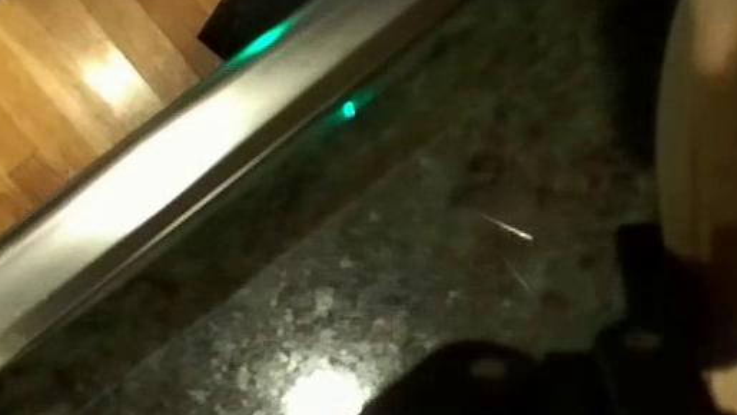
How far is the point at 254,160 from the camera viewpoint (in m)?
0.212

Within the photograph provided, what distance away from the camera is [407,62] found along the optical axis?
196 mm

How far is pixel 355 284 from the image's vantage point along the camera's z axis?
203 mm

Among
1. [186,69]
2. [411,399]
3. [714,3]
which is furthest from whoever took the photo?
[186,69]

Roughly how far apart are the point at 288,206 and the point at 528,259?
0.153ft

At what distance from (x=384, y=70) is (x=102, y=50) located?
1.077 metres

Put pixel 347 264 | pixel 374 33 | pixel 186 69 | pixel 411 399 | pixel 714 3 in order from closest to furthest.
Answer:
pixel 411 399
pixel 714 3
pixel 347 264
pixel 374 33
pixel 186 69

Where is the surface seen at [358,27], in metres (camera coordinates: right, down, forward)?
(-0.002, -0.039, 0.230)

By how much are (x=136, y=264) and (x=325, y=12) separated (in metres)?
0.068

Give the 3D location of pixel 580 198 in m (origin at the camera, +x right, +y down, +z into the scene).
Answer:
(0.039, -0.002, 0.188)

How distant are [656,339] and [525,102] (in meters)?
0.070

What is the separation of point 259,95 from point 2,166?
111.4 cm

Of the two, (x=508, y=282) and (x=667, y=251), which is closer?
(x=667, y=251)

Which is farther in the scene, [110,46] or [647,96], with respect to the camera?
[110,46]

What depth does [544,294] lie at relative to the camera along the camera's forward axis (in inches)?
7.65

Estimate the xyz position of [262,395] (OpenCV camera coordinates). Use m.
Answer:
(-0.020, 0.037, 0.213)

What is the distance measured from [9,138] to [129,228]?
1.082m

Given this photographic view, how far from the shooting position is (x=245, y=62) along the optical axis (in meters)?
0.248

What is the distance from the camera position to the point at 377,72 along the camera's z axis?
201 millimetres

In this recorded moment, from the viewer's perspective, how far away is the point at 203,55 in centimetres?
119.7

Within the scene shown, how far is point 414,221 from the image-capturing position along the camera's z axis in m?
0.197

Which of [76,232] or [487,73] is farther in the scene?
[76,232]

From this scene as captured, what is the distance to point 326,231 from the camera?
202 mm
